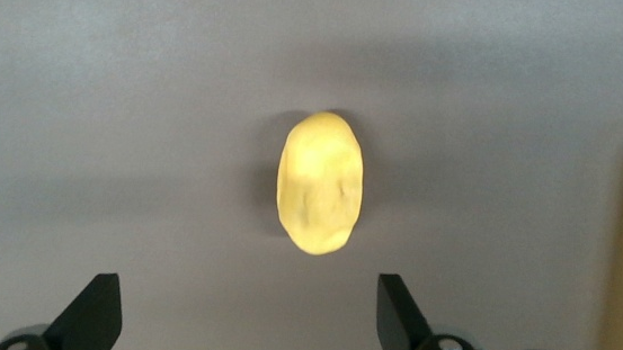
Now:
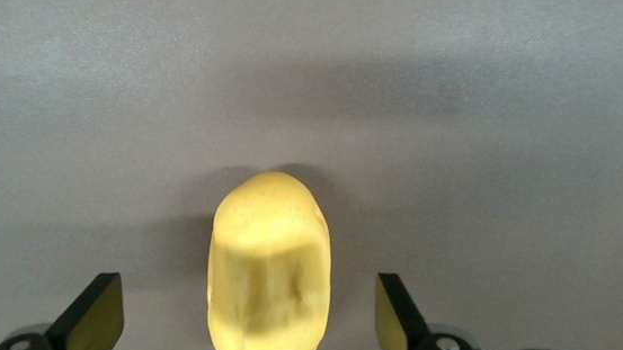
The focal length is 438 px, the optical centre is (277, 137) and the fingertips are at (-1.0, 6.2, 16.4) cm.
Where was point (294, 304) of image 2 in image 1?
[339, 196]
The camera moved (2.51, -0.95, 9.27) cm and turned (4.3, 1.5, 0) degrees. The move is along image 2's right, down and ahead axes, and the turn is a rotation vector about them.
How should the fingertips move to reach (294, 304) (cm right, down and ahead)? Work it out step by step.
Match in image 1: (339, 196)
Lens distortion: small
Without the rotation = (339, 196) rotated by (-4.3, -1.5, 0) degrees = (328, 230)
Shift in y = 230 - 304 = -74 px
Pixels from centre = 230 - 137 = 93 px
Depth = (focal length * move down - pixels from centre * move ahead) / shift = (438 * (-0.95) - 93 * 9.27) / (-74) = (-416.1 - 862.11) / (-74) = -1278.21 / (-74) = 17.3 cm
Right of the camera = (x - centre x) * depth / focal length = (294 - 277) * 17.3 / 438 = 0.7 cm
Down from the camera = (y - centre y) * depth / focal length = (304 - 137) * 17.3 / 438 = 6.6 cm
Offset = (right, down, depth) - fingertips = (0.7, 6.6, 17.3) - (-1.0, 6.2, 16.4) = (1.7, 0.4, 0.9) cm
Is that point where the fingertips would close? maybe
